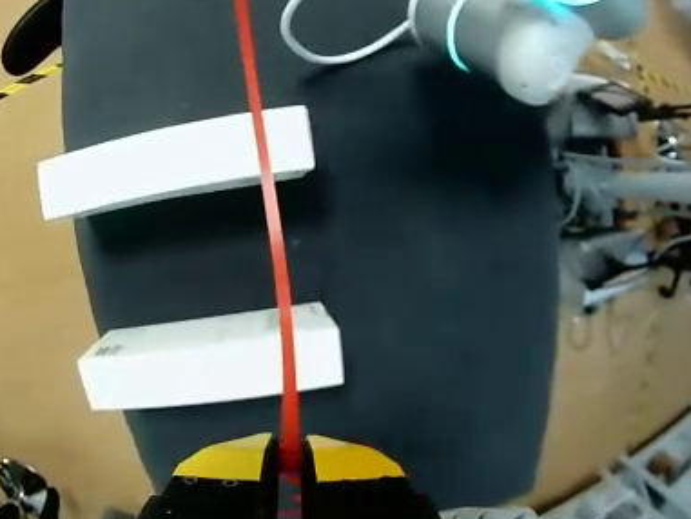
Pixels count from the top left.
What's the camera's distance to the spot at pixel (176, 204) (millimetres)? -> 428 millimeters
What's the camera's distance to the spot at pixel (89, 434) (millimetres)? -> 1149 millimeters
What's the camera's distance to the spot at pixel (340, 249) (millimetres)? -> 479 millimeters
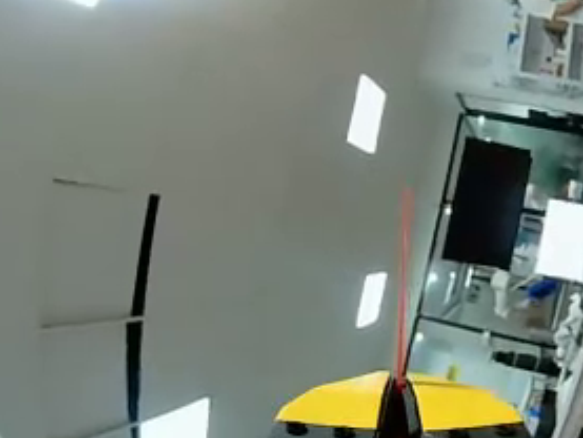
What's the camera's distance to the spot at pixel (497, 148) (millimetres)? -> 1948 millimeters
What's the camera's distance to the spot at pixel (228, 281) (millimetres)? -> 2660 millimeters
What's the camera's distance to the spot at pixel (445, 62) (millimetres)? -> 4486 millimeters
